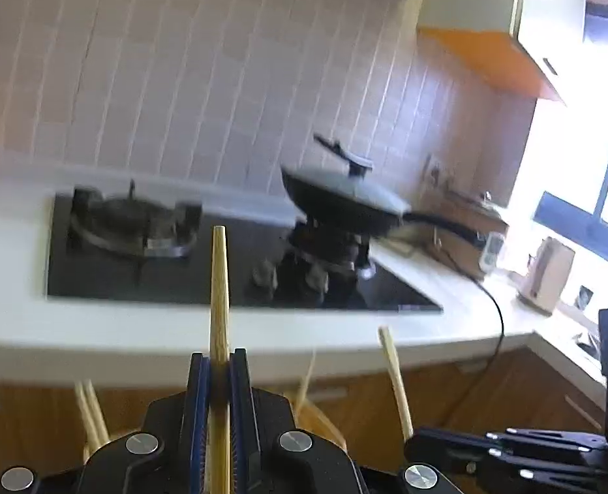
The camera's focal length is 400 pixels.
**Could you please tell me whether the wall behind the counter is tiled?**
Yes, it is tiled.

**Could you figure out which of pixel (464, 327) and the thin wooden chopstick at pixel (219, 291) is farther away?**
pixel (464, 327)

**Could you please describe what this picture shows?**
A black gripper holds a thin wooden stick upright in a kitchen, with a tiled wall, a white counter and a black gas hob with a lidded pan behind it.

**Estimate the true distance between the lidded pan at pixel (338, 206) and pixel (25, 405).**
60.3 centimetres

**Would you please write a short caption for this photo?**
A gripper holding a wooden stick in front of a kitchen stove.

